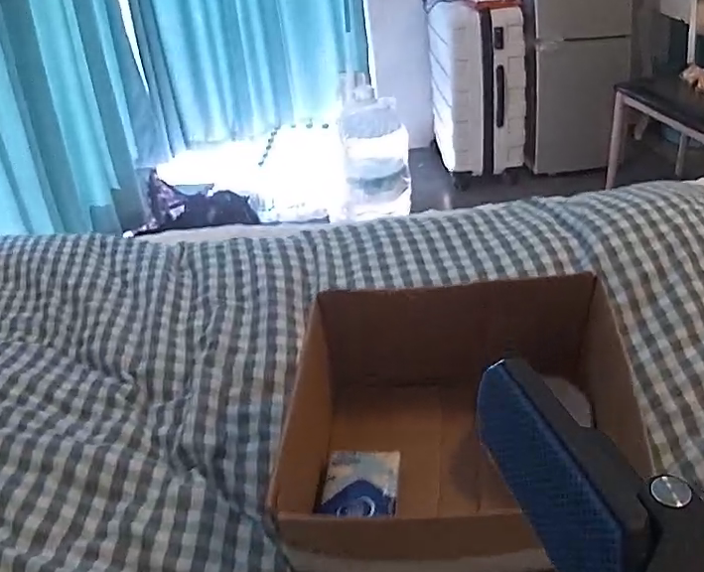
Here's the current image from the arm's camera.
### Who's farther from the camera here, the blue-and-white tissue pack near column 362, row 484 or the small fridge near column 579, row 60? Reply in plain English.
When the blue-and-white tissue pack near column 362, row 484 and the small fridge near column 579, row 60 are compared by camera distance, the farther is the small fridge.

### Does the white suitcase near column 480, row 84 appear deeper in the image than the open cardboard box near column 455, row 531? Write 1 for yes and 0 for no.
1

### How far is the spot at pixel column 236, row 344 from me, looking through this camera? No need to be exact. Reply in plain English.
The camera sees the spot at pixel column 236, row 344 at a depth of 2 ft.

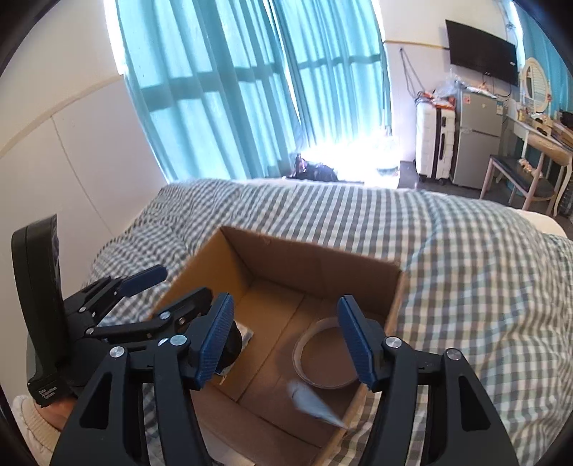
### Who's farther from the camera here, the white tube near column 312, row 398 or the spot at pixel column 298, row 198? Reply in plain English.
When the white tube near column 312, row 398 and the spot at pixel column 298, row 198 are compared by camera distance, the farther is the spot at pixel column 298, row 198.

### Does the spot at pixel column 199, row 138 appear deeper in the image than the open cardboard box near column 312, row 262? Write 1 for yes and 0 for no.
1

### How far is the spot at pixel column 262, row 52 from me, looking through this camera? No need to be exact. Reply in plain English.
The camera sees the spot at pixel column 262, row 52 at a depth of 4 ft.

